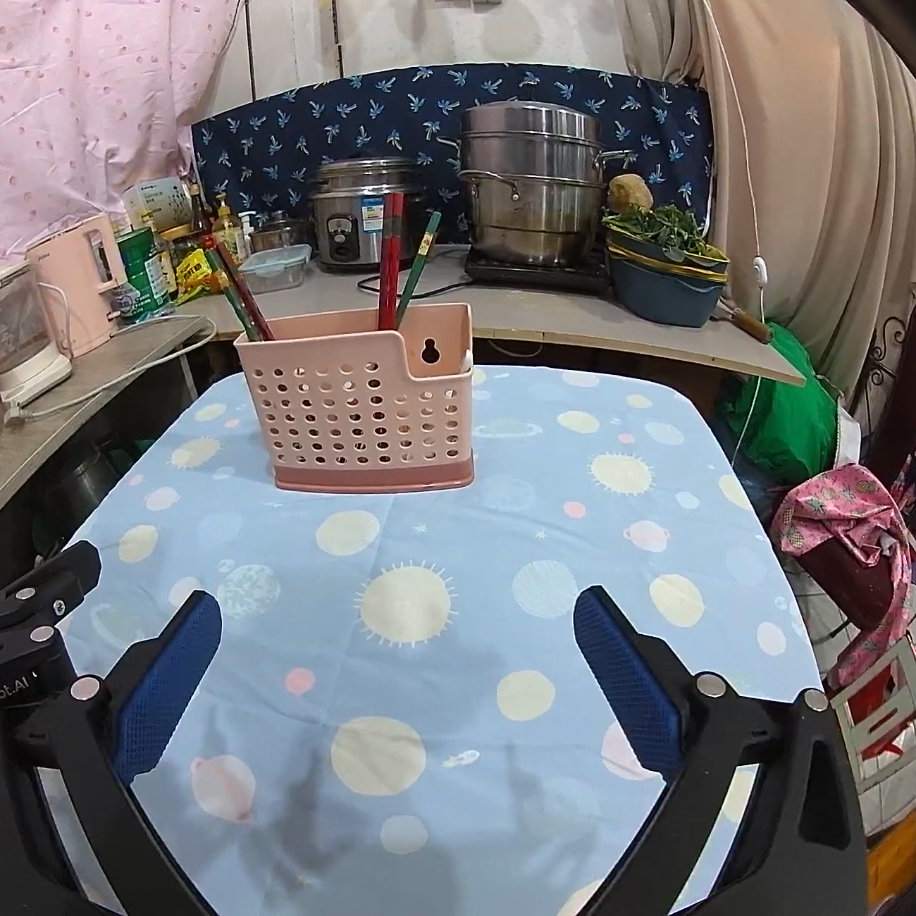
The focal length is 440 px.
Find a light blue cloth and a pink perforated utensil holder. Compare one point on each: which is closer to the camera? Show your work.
Light blue cloth: at (397, 735), depth: about 22.0 cm
Pink perforated utensil holder: at (361, 409), depth: about 34.0 cm
Comparison: 22.0 < 34.0
Closer to the camera: light blue cloth
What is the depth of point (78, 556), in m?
0.125
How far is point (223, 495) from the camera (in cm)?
40.3
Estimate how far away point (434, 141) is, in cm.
87.4
